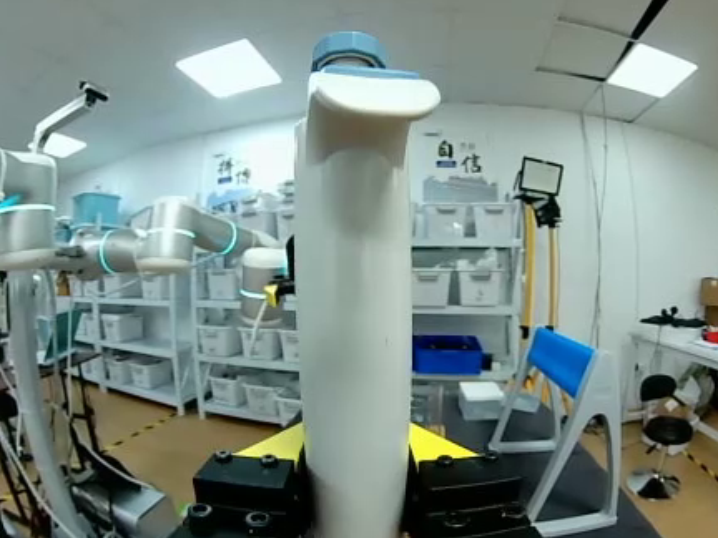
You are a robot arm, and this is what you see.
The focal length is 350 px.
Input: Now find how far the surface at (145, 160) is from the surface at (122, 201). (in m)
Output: About 0.56 m apart.
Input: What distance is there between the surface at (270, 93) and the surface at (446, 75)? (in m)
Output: Roughly 1.41 m in a straight line.
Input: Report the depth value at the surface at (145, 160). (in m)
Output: Roughly 3.33 m from the viewpoint.
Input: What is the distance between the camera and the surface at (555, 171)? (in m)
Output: Close to 1.80 m.
